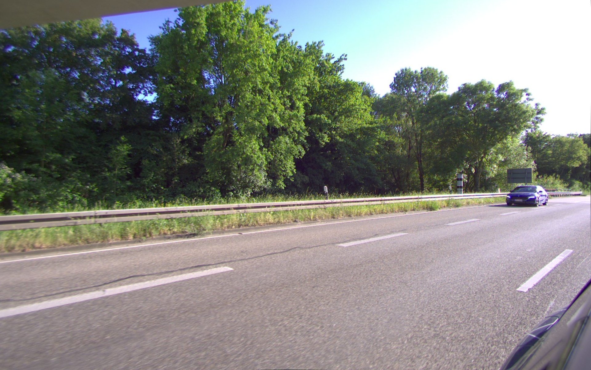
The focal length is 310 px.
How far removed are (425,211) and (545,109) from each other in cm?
2483

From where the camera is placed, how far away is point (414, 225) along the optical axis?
10520mm

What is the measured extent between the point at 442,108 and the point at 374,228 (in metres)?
29.0

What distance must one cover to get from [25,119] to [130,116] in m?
5.87

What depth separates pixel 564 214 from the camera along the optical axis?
572 inches

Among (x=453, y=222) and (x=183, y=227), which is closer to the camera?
(x=183, y=227)

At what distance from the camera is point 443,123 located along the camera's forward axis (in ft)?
110

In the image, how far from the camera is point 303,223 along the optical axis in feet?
36.3

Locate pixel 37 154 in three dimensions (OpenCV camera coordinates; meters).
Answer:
(-14.20, -1.47, 17.05)

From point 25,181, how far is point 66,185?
2.07 metres

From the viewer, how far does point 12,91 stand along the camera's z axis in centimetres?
1715

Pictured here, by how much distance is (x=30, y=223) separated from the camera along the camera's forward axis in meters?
6.83

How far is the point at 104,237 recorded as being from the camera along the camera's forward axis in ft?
24.3

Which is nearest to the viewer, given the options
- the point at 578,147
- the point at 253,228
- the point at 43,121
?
the point at 253,228

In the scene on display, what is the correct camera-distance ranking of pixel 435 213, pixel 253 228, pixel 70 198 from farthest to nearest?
pixel 70 198 > pixel 435 213 > pixel 253 228

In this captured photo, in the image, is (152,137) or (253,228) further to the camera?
(152,137)

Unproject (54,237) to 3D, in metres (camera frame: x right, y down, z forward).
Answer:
(-5.35, 1.22, 6.90)

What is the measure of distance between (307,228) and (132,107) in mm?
17835

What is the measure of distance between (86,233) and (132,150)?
15.5 m

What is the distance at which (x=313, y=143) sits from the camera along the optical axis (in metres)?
29.8

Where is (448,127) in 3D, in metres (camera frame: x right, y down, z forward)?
(16.37, -5.37, 31.90)

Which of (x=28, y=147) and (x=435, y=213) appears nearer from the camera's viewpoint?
(x=435, y=213)

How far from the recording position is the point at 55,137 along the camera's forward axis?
19277mm
